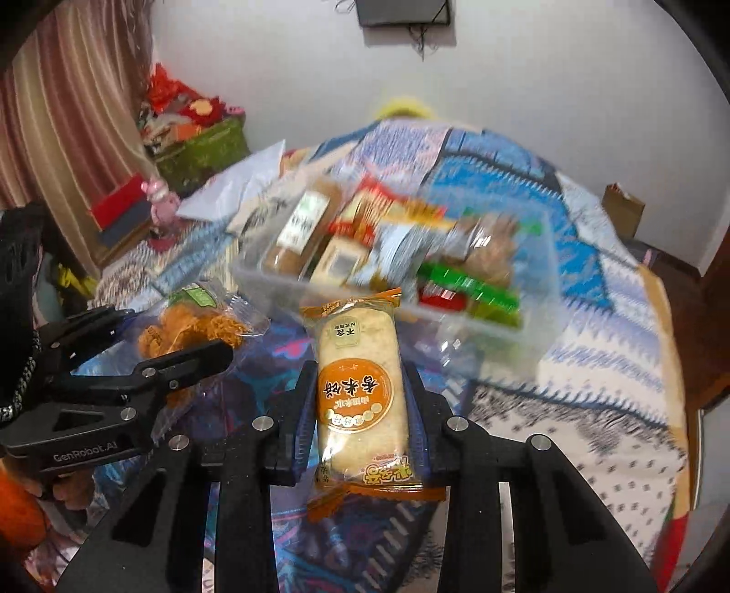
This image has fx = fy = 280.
From where this photo was taken, how far away is the point at (354, 191)? Round it. about 27 cm
Depth comparison between the point at (116, 292) and the point at (428, 403): which is farther? the point at (116, 292)
Range to the point at (248, 112)? Round it. about 134 cm
Where along the depth axis is the point at (131, 189), counting from the camera? Round it. about 79 cm
From the camera, how far is the point at (156, 281)? Round it. about 37 cm
How much distance separates the camera from the point at (357, 422)? Round it. about 9 cm
